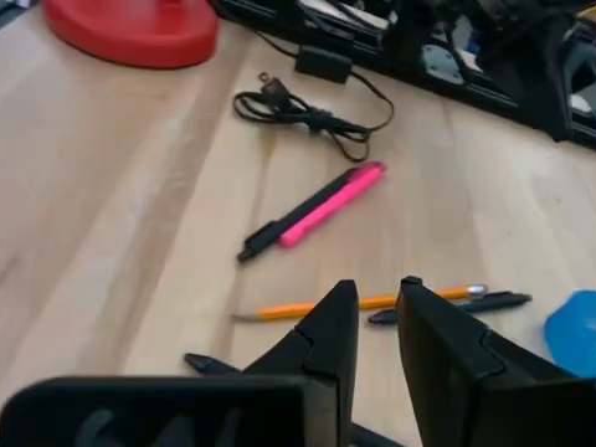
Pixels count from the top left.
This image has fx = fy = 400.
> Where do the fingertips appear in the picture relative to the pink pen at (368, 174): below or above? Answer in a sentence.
The fingertips appear below the pink pen at (368, 174) in the picture.
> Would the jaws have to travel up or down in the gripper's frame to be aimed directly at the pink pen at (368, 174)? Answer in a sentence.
To aim directly at the pink pen at (368, 174), the end effector must shift, in its own frame, down.
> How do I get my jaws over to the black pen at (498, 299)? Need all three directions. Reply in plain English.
To get to the black pen at (498, 299): 4.3 inches to the right, 3.9 inches down and 6.4 inches forward.
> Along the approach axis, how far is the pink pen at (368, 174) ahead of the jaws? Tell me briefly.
9.3 inches or so.
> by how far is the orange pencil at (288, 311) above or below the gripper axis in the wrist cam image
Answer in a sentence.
Go 2.9 inches down.
